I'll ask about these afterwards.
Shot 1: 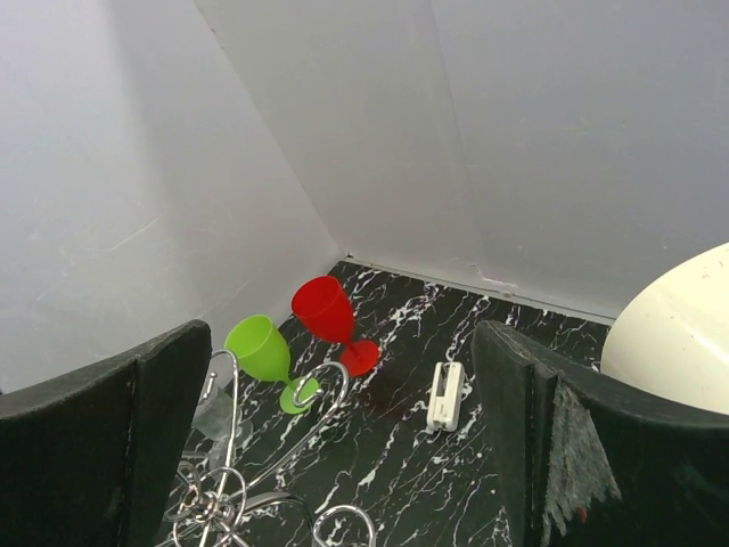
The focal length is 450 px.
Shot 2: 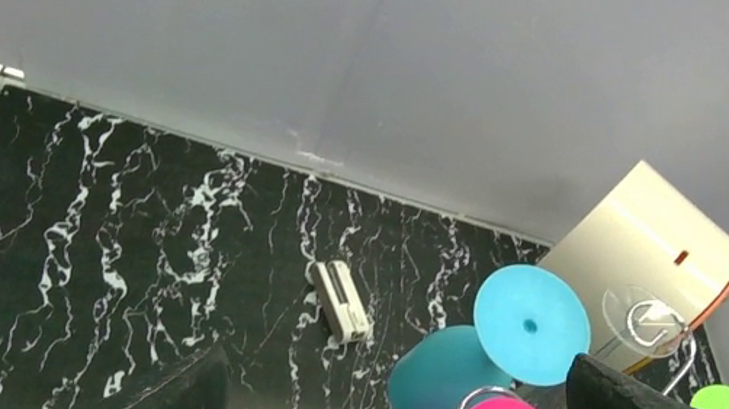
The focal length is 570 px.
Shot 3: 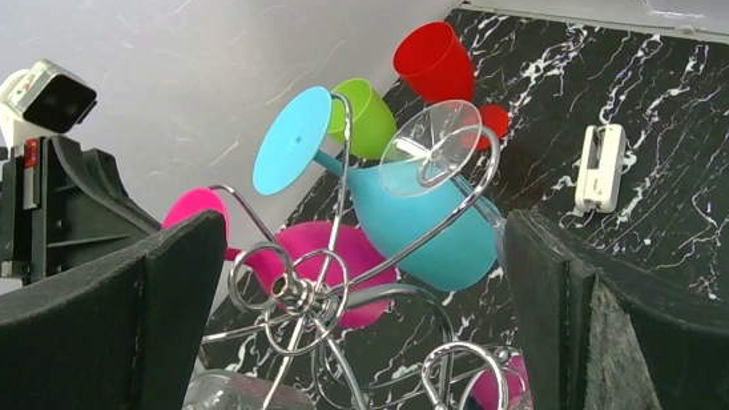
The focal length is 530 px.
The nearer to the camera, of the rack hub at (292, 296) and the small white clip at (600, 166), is the rack hub.
